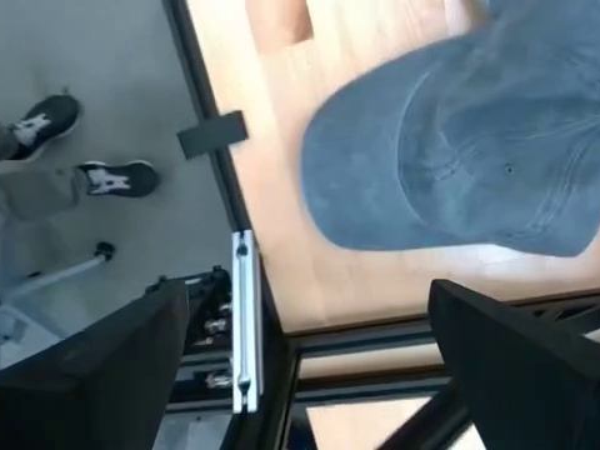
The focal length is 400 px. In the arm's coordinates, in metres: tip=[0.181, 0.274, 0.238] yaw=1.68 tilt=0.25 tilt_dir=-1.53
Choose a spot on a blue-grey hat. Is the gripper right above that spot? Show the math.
Blue-grey hat: at (476, 126)
Spot straight below the gripper: (351, 161)
Gap right in the picture ≈ 0.084 m
Gap up in the picture ≈ 0.027 m
Picture right, in the arm's axes = (cos(yaw), sin(yaw)) = (cos(1.68), sin(1.68)) = (-0.109, 0.994)
Picture up, in the arm's axes = (-sin(yaw), cos(yaw)) = (-0.994, -0.109)
Move = gap right × picture right + gap up × picture up = 0.084 × (-0.109, 0.994) + 0.027 × (-0.994, -0.109) = (-0.036, 0.081) m
New position = tip + move = (0.181, 0.274) + (-0.036, 0.081) = (0.145, 0.355) m
Distance to move = √((-0.036)² + 0.081²) = 0.089 m
Lined up (within 0.02 m)? 0.089 ≥ 0.02, so no
